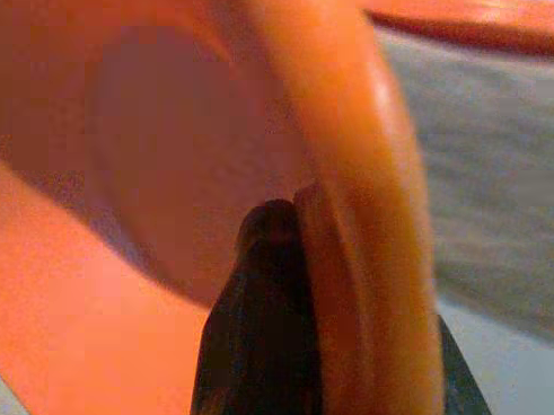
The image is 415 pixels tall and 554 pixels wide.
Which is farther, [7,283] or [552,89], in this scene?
[552,89]

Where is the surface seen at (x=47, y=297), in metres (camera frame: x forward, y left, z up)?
(0.159, 0.081, -0.032)

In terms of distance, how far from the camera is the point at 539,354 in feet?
1.216

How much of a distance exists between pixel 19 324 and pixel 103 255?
1.51 inches

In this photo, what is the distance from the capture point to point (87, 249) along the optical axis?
159 millimetres

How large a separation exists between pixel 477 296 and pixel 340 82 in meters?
0.346

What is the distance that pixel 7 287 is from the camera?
0.527 ft

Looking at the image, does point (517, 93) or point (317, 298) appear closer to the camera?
point (317, 298)

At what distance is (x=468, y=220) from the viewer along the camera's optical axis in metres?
0.336

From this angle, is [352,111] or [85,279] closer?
[352,111]

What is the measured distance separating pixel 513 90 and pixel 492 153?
0.043 metres

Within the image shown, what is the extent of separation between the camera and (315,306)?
6.5 centimetres

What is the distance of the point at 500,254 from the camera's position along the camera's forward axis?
1.108 ft

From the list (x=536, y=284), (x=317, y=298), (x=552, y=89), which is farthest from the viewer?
(x=536, y=284)

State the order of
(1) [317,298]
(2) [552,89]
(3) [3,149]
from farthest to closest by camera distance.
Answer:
(2) [552,89] > (3) [3,149] > (1) [317,298]

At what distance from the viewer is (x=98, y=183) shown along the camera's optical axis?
0.153 m

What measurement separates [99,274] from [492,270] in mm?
295

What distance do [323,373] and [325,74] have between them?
4.3cm

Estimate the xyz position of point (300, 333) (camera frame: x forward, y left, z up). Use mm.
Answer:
(62, -3, -17)

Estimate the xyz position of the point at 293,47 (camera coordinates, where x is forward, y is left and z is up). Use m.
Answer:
(0.069, -0.003, 0.025)

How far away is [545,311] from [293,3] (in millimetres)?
358

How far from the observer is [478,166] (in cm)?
31.1

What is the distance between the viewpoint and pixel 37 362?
6.13 inches
